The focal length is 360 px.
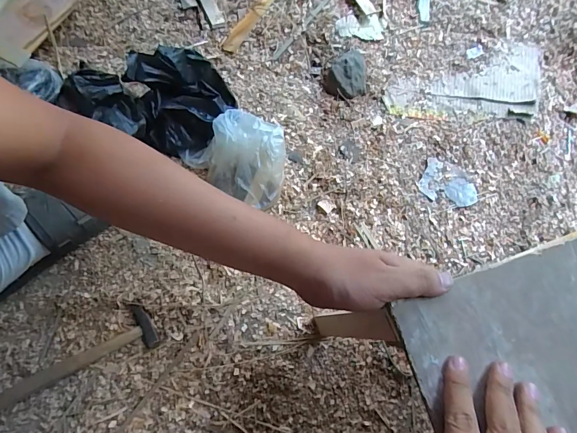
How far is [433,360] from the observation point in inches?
11.45

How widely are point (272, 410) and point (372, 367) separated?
0.521 ft

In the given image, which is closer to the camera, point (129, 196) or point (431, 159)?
point (129, 196)

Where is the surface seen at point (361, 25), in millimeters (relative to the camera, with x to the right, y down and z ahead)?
(152, -399, 753)

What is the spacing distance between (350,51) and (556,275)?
0.56m

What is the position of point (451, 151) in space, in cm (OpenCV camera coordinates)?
(30.6, -12.2, 67.9)

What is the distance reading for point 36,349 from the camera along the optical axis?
508 millimetres

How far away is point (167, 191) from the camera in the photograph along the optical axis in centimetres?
31.2

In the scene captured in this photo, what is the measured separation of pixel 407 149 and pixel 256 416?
0.52 metres

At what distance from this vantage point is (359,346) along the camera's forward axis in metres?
0.54

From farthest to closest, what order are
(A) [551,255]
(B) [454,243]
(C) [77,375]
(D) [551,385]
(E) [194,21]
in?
1. (E) [194,21]
2. (B) [454,243]
3. (C) [77,375]
4. (A) [551,255]
5. (D) [551,385]

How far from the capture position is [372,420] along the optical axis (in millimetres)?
521

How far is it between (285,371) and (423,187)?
0.40m

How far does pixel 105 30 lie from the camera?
2.383ft

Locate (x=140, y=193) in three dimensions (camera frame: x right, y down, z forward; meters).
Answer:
(-0.126, -0.020, 0.308)

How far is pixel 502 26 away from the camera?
76.2 centimetres

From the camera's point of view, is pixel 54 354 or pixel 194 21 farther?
pixel 194 21

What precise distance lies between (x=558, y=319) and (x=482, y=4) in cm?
74.1

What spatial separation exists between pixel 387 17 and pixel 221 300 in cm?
67.1

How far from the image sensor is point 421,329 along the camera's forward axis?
29.9 cm

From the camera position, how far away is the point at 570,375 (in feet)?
0.97

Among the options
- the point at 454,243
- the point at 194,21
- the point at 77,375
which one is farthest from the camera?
the point at 194,21
